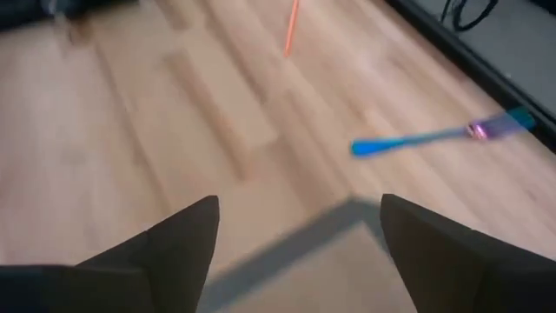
find the forward offset of the blue fork @ column 434, row 137 from the fingertips along the gripper's pointing direction

Looks like 20.3 cm.

How far left or right should I steer the arm to line up with the blue fork @ column 434, row 137?

Looks like 16.5 cm to the right.

